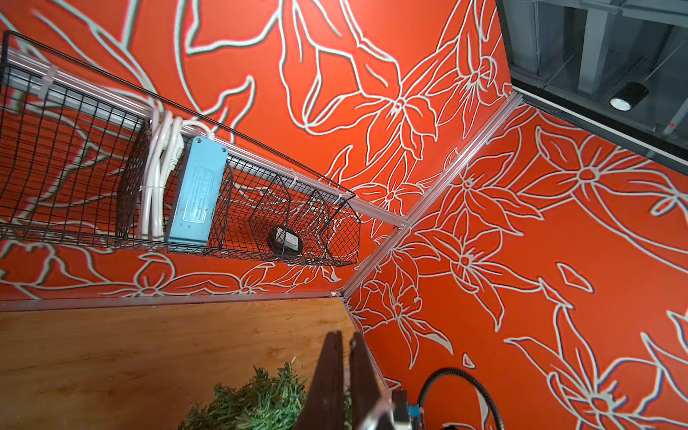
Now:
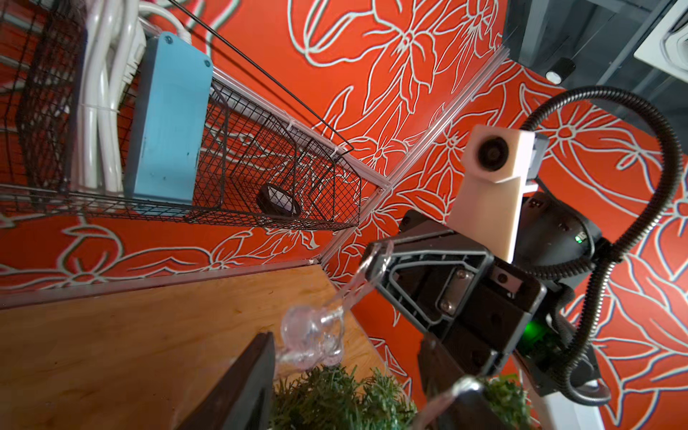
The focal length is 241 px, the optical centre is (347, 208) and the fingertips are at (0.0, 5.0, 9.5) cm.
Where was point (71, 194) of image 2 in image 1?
[133, 238]
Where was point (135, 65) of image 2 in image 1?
[176, 159]
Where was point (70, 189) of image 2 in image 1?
[133, 234]
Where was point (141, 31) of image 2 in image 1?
[181, 139]
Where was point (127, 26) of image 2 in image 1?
[172, 138]
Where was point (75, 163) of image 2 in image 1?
[138, 219]
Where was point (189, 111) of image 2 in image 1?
[208, 183]
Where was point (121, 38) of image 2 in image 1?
[169, 145]
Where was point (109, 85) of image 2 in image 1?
[160, 173]
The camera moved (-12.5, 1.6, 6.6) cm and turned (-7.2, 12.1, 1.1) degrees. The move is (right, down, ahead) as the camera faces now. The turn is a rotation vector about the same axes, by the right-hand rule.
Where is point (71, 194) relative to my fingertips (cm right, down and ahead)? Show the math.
In image 1: (133, 238)
Lens distortion: small
Corrected for the turn = (133, 238) rotated by (7.2, -12.1, -1.1) degrees = (23, 217)
Shift in x = 23 − 71 = -48 px
Pixels from centre = 23 − 347 = -324 px
Depth = (focal length × move right − pixels from centre × move ahead) ÷ shift = (241 × (-12.5) − (-324) × 6.6) ÷ (-48) = (-3012.5 − (-2138.4)) ÷ (-48) = -874.1 ÷ (-48) = 18.2 cm
Right of the camera = (x − centre x) × depth ÷ focal length = (71 − 347) × 18.2 ÷ 241 = -20.8 cm
Down from the camera = (y − centre y) × depth ÷ focal length = (194 − 208) × 18.2 ÷ 241 = -1.1 cm
Offset = (right, down, depth) − fingertips = (-20.8, -1.1, 18.2) − (0.0, 5.0, 9.5) = (-20.8, -6.1, 8.7) cm
Would closing now pinch that exact spot? no
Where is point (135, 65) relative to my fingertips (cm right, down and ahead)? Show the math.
In image 1: (176, 159)
Lens distortion: small
Corrected for the turn = (176, 159) rotated by (7.2, -12.1, -1.1) degrees = (73, 117)
Shift in x = 73 − 135 = -62 px
Pixels from centre = 73 − 347 = -274 px
Depth = (focal length × move right − pixels from centre × move ahead) ÷ shift = (241 × (-12.5) − (-274) × 6.6) ÷ (-62) = (-3012.5 − (-1808.4)) ÷ (-62) = -1204.1 ÷ (-62) = 19.4 cm
Right of the camera ≈ -17.2 cm
Down from the camera ≈ -10.7 cm
Offset = (right, down, depth) − fingertips = (-17.2, -10.7, 19.4) − (0.0, 5.0, 9.5) = (-17.2, -15.7, 9.9) cm
Would closing now pinch that exact spot? no
